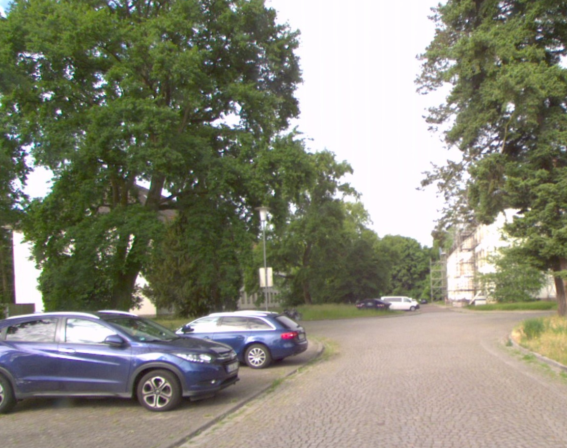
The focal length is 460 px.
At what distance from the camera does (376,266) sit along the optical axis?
74.9 meters

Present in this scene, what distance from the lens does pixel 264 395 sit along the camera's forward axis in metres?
8.92

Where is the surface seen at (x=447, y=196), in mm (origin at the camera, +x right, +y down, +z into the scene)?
(8791, -1585, 23998)

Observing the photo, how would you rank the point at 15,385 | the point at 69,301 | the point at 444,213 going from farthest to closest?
the point at 69,301
the point at 444,213
the point at 15,385

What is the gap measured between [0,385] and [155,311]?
5282 centimetres

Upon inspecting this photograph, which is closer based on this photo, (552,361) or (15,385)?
(15,385)

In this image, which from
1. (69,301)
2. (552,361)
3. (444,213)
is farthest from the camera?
(69,301)

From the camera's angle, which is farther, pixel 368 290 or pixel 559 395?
pixel 368 290

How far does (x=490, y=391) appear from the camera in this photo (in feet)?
24.0

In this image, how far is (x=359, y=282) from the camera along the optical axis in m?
73.5

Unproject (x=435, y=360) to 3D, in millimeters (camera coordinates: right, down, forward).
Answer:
(4108, 3626, 11662)

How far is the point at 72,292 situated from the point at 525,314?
30346 mm

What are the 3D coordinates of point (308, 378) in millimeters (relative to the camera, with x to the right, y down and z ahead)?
(617, 3631, 10843)

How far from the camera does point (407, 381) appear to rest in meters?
8.73

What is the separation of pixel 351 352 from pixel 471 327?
10.3 meters

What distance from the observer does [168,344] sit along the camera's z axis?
8.99m

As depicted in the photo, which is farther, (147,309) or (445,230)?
(147,309)

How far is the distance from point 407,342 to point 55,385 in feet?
39.1

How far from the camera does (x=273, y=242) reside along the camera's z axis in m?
61.4

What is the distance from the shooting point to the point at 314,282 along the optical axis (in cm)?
6163

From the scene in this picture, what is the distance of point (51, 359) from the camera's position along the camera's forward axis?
8.04m

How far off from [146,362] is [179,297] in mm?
41973

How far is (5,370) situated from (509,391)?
319 inches
